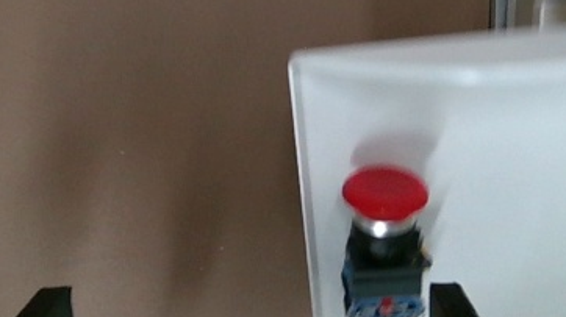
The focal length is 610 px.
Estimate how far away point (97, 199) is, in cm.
45.7
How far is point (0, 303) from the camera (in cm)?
48.4
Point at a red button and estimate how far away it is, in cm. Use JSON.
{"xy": [383, 192], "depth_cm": 24.1}
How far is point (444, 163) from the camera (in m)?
0.25
